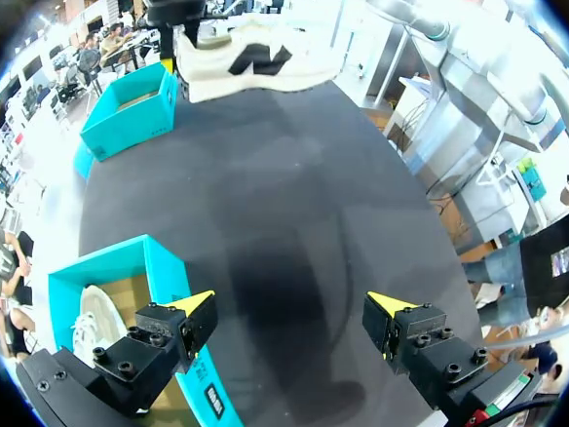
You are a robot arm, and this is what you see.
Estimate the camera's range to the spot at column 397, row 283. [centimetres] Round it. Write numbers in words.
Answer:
thirty-eight centimetres
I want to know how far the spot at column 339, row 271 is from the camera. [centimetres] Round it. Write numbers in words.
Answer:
thirty-eight centimetres
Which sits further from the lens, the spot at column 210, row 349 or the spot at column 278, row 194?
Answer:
the spot at column 278, row 194
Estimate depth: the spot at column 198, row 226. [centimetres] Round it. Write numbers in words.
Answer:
forty centimetres
